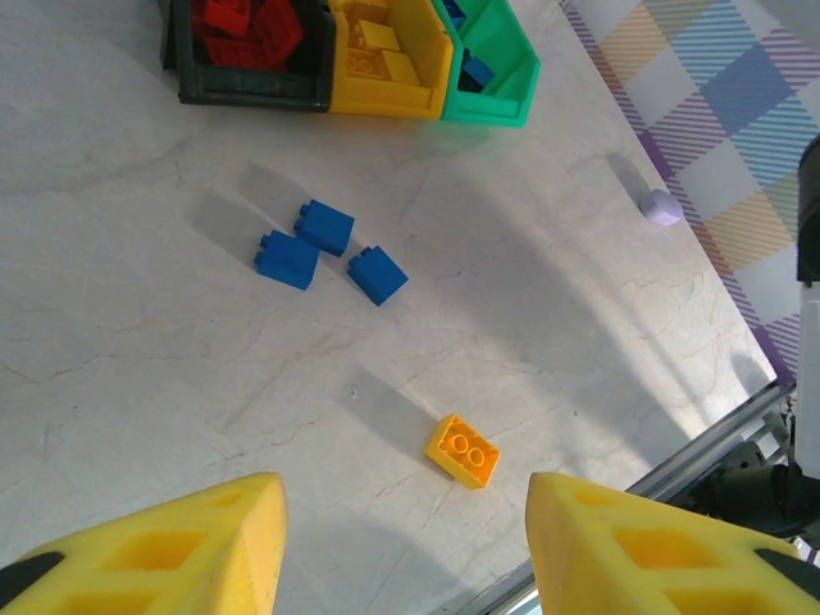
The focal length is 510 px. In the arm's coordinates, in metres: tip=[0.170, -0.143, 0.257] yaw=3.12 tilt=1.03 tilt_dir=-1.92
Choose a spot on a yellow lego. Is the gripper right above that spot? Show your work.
Yellow lego: at (461, 449)
Going straight down, the gripper lands at: (200, 552)
Offset right in the image ≈ 0.168 m
Offset up in the image ≈ 0.071 m
Image right, in the arm's axes = (cos(yaw), sin(yaw)) = (cos(3.12), sin(3.12)) = (-1.000, 0.022)
Image up, in the arm's axes = (-sin(yaw), cos(yaw)) = (-0.022, -1.000)
Move = offset right × image right + offset up × image up = 0.168 × (-1.000, 0.022) + 0.071 × (-0.022, -1.000) = (-0.170, -0.067) m
Goal = tip + move = (0.170, -0.143) + (-0.170, -0.067) = (0.000, -0.210) m
Distance to move = √((-0.170)² + (-0.067)²) = 0.183 m
Lined up (within 0.02 m)? 0.183 ≥ 0.02, so no
